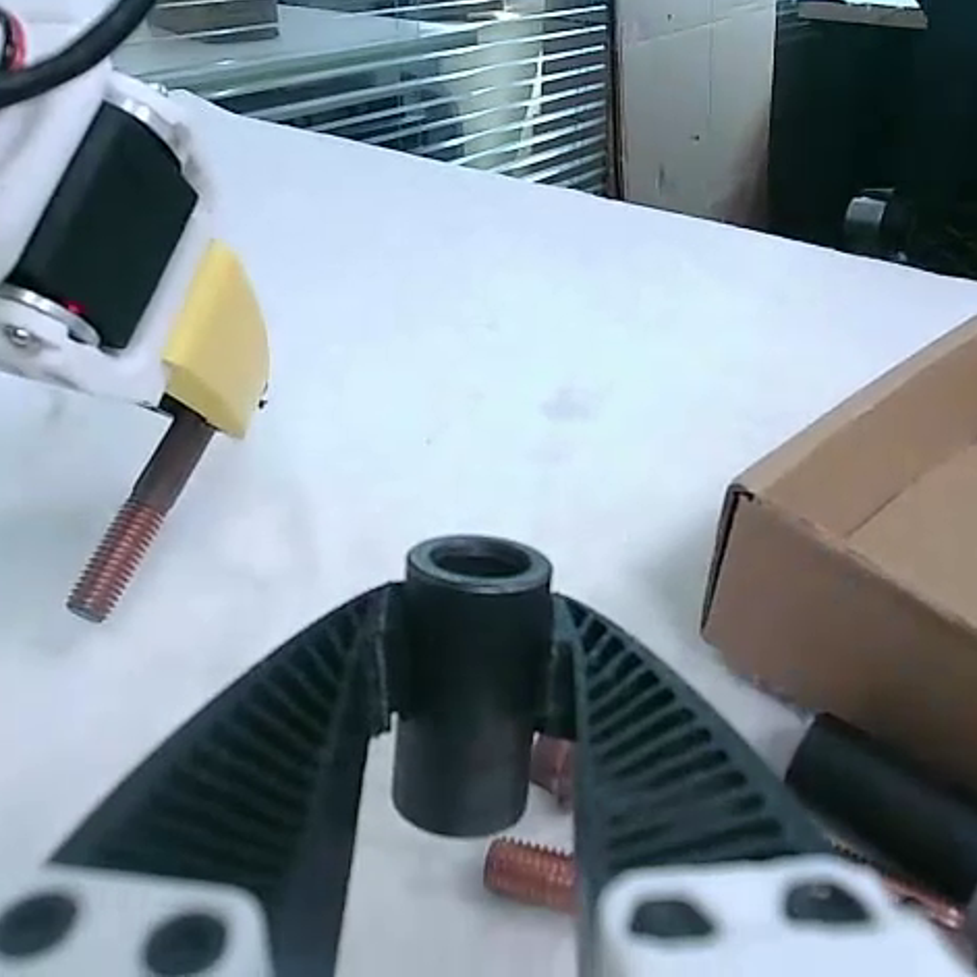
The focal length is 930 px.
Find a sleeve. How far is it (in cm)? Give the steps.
Pixel: (473, 698)
Endpoints: (457, 836), (477, 536)
Apparent span = √((477 - 457)² + (836 - 536)²) = 301 px
Actual span ≈ 4.1 cm
Depth = focal length · actual span / apparent span = 930 · 4.1 / 301 = 12.7 cm
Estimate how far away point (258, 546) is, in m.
0.261
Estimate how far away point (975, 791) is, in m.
0.176
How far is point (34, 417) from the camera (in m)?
0.321
